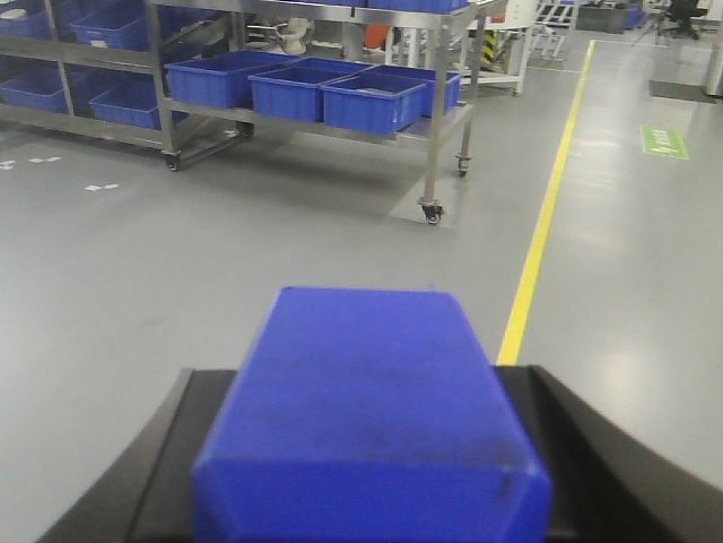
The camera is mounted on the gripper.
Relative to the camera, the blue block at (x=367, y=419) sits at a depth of 0.08 m.
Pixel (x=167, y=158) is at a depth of 2.87 m.
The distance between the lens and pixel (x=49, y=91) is 3.14 m.
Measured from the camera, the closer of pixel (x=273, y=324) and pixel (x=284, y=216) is pixel (x=273, y=324).
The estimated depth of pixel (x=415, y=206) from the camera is 2.61 m.
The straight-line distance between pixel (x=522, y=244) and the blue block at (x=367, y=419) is 2.30 m.
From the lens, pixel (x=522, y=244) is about 2.28 m away.
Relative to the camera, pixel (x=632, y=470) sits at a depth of 0.07 m.
